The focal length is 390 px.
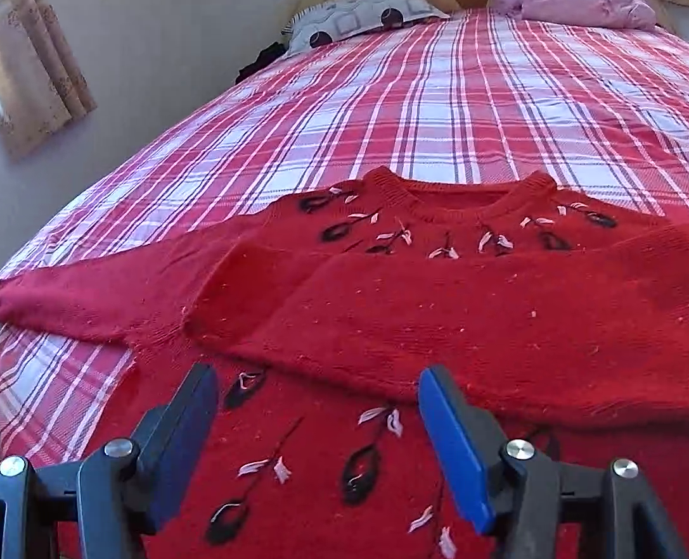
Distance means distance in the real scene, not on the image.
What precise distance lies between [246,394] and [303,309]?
0.209ft

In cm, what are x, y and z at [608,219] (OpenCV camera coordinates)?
(19.7, -4.2, 23.8)

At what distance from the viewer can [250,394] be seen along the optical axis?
0.211 metres

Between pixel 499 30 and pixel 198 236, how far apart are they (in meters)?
1.024

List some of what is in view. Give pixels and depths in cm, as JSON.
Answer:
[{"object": "red knit sweater", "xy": [503, 327], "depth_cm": 19.3}, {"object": "plaid bed", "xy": [503, 99], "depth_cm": 47.2}]

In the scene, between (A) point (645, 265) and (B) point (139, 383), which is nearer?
(A) point (645, 265)

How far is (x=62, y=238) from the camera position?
0.490 metres

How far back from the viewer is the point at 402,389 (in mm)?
184

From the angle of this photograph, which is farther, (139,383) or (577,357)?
(139,383)

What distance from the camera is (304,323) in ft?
0.762

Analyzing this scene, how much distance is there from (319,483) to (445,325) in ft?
0.341

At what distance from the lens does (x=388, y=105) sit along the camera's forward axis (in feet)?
1.741

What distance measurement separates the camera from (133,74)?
1.386 m

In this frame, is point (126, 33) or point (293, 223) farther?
point (126, 33)

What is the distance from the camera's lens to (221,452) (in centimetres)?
18.7

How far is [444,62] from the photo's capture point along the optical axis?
681 millimetres

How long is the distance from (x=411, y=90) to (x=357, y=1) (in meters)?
0.930

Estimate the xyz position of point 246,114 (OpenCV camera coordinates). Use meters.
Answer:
(-0.184, -0.318, 0.684)
